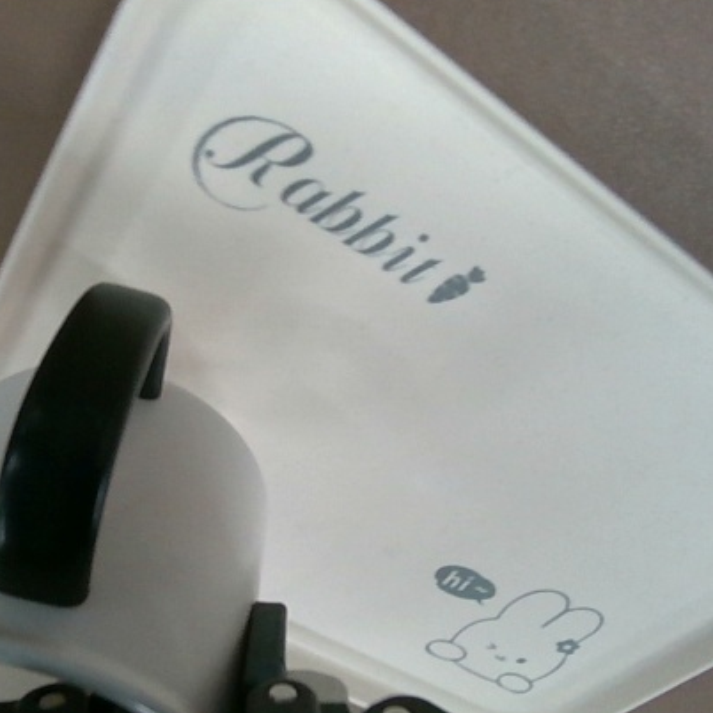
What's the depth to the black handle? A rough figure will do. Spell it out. Ten centimetres.
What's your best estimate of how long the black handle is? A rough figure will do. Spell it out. Six centimetres.
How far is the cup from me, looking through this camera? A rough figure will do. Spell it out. Fourteen centimetres.
